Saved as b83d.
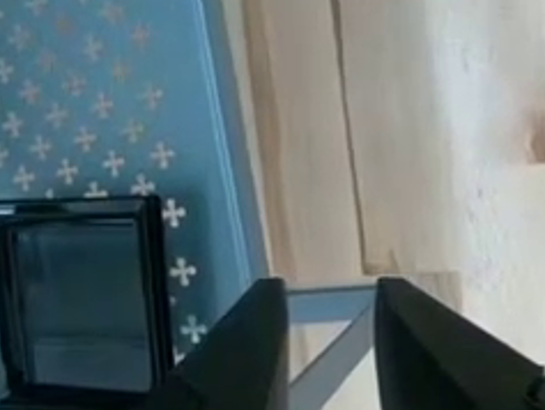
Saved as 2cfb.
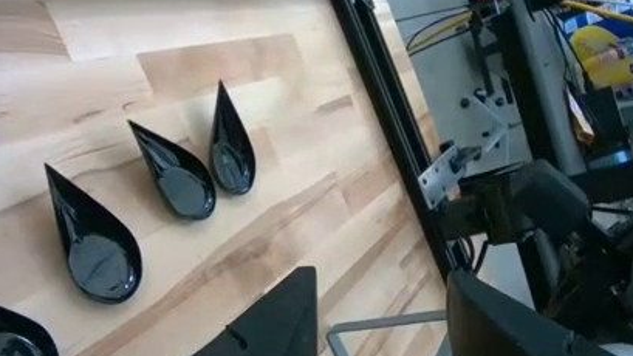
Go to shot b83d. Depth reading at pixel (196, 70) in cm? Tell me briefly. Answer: Around 19.4 centimetres.
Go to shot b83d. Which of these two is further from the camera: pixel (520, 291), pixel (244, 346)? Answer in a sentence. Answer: Pixel (520, 291) is further away.
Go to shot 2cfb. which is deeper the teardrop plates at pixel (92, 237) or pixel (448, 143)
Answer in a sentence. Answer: I'd go with pixel (448, 143).
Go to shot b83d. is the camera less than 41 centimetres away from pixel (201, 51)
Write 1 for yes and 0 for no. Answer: 1
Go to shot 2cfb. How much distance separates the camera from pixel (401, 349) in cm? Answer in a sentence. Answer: The camera is 57.8 centimetres from pixel (401, 349).
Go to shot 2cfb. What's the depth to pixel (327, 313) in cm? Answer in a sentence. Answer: The camera is 49.6 centimetres from pixel (327, 313).
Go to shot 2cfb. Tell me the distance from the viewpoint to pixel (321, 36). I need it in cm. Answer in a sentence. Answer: That's 62.4 centimetres.
